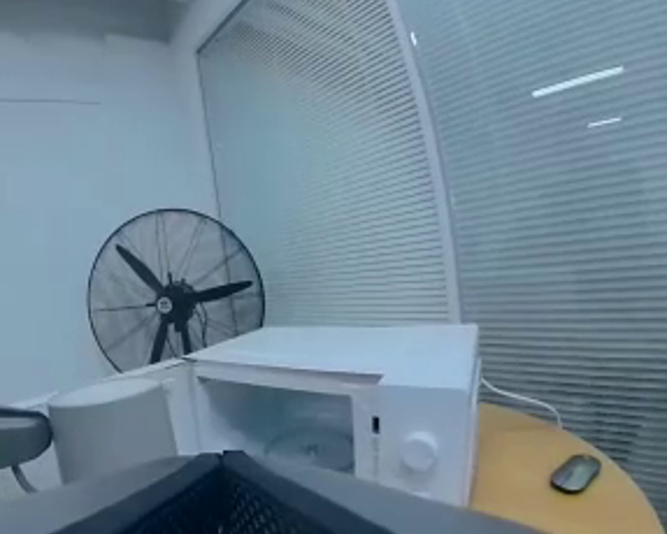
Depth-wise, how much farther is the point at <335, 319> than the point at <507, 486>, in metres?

About 0.74 m further away.

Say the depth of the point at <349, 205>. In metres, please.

1.20 m.

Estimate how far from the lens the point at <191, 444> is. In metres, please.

Close to 0.53 m.

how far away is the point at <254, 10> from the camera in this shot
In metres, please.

Roughly 1.36 m from the viewpoint.

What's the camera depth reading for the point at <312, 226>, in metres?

Maybe 1.31 m.

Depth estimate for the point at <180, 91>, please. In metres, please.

I'd estimate 1.76 m.

